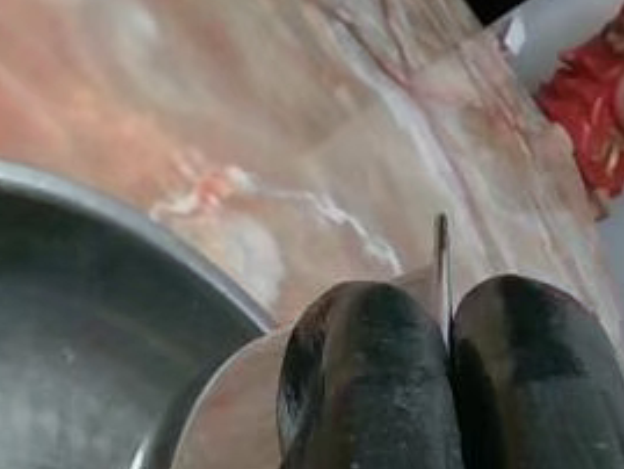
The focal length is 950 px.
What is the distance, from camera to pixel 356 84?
48.8 cm

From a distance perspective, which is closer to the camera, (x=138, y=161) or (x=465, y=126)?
(x=138, y=161)

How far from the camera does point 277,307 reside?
0.30 m

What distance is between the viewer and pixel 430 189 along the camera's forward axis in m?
0.50

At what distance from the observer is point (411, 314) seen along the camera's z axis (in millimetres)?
86

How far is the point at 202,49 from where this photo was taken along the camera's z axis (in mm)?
360

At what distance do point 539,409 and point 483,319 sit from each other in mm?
20

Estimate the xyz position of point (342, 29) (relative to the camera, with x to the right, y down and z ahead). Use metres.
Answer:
(0.017, -0.110, 0.515)

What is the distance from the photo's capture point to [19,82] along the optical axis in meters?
0.26

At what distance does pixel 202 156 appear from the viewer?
31.6cm

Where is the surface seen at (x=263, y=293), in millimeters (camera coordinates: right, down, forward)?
(-15, 19, 300)

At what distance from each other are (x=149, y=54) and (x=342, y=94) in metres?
0.15

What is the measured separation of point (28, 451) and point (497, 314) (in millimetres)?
120

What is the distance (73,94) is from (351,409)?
226 mm

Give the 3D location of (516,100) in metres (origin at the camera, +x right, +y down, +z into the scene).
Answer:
(0.180, -0.116, 0.823)

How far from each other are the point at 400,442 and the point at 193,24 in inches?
12.62

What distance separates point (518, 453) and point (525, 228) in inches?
22.51

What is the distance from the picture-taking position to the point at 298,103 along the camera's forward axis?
409 mm

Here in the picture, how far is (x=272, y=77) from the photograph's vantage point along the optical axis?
39.9 centimetres
